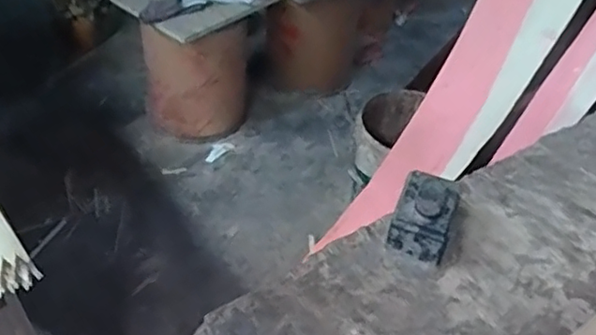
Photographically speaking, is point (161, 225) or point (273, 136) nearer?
point (161, 225)

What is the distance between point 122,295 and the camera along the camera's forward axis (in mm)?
1563

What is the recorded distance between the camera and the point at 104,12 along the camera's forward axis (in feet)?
6.488

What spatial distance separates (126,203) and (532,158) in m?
1.084

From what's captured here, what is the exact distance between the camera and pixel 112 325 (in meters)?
1.509

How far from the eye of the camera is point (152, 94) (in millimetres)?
1846

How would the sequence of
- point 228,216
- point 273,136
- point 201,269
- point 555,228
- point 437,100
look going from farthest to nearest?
point 273,136 > point 228,216 > point 201,269 > point 437,100 > point 555,228

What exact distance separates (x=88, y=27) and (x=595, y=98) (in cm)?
154.5

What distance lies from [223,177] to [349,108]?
52.5 cm

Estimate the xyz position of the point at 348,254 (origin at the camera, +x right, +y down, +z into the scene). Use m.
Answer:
(0.064, 0.110, 0.778)

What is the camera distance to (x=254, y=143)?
77.28 inches

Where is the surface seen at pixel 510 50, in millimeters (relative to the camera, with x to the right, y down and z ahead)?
(423, -234, 1220)

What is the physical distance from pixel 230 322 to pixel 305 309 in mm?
88

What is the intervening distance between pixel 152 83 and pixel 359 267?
4.034 ft

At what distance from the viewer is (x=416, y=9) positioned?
2.635m

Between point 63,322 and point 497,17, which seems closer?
point 497,17

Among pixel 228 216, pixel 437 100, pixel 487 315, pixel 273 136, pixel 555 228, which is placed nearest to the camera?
pixel 487 315

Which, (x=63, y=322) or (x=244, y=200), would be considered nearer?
(x=63, y=322)

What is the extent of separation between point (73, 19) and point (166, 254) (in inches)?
32.52

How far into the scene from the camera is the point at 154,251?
5.240 feet

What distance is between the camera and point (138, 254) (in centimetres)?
159.2

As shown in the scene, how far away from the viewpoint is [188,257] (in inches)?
61.72

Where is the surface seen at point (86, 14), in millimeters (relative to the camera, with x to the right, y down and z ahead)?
(-662, -480, 1920)
